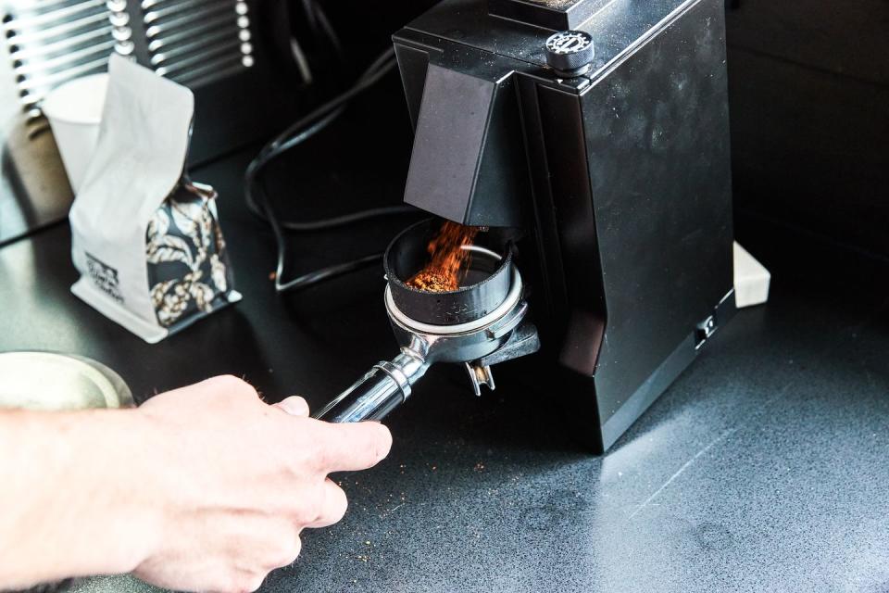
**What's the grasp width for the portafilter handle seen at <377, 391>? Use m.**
0.028 meters

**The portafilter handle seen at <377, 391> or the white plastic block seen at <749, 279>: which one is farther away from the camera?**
the white plastic block

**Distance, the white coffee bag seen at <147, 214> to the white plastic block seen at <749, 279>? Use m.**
0.449 meters

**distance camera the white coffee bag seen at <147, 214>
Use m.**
1.097 meters

